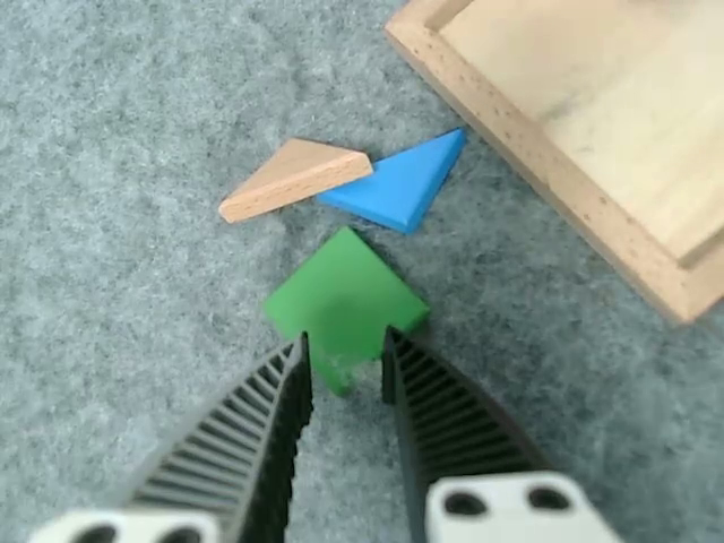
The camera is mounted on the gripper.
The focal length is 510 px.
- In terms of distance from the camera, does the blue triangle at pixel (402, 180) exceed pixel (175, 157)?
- no
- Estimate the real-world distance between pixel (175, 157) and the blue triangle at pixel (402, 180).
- 0.074 metres
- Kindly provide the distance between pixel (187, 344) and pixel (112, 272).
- 0.034 metres
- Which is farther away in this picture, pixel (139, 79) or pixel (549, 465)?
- pixel (139, 79)
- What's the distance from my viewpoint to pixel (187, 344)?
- 0.152 metres
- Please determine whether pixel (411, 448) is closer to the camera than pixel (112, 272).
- yes
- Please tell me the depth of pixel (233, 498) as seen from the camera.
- 0.080 metres
